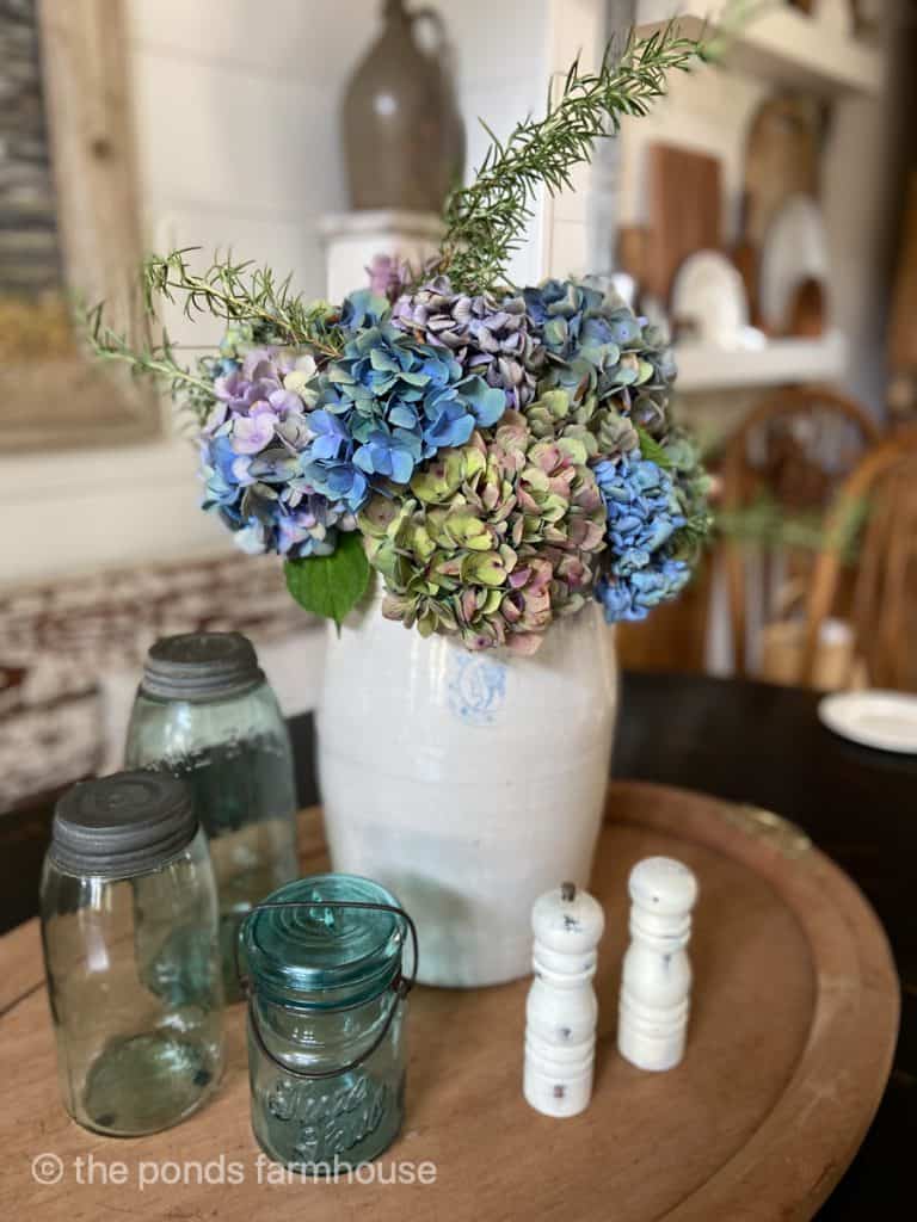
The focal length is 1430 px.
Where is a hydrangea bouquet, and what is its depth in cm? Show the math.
Pixel: (454, 411)
Opposite edges: (204, 499), (664, 338)
Size in pixels = sqrt((664 - 204)^2 + (499 - 338)^2) = 487 px
Physical size: about 29.8 cm
Depth = focal length * physical size / size in pixels = 1430 * 29.8 / 487 = 87.5 cm
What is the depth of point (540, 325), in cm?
89.0
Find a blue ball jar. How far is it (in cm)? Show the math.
Pixel: (326, 1020)
Opposite edges: (324, 1170), (328, 874)
Size in pixels = sqrt((328 - 324)^2 + (1170 - 874)^2) = 296 px
Physical size: about 17.2 cm
Depth = focal length * physical size / size in pixels = 1430 * 17.2 / 296 = 83.1 cm
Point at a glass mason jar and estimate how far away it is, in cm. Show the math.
Pixel: (133, 954)
Opposite edges: (122, 772), (140, 1134)
Size in pixels = sqrt((140 - 122)^2 + (1134 - 772)^2) = 362 px
Physical size: about 23.0 cm
Depth = focal length * physical size / size in pixels = 1430 * 23.0 / 362 = 90.9 cm
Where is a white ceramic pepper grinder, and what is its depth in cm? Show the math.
Pixel: (561, 1003)
Opposite edges: (557, 1115), (568, 882)
Size in pixels = sqrt((568 - 557)^2 + (1115 - 882)^2) = 233 px
Physical size: about 14.2 cm
Depth = focal length * physical size / size in pixels = 1430 * 14.2 / 233 = 87.2 cm
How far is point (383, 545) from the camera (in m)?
0.85
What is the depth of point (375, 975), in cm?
81.2
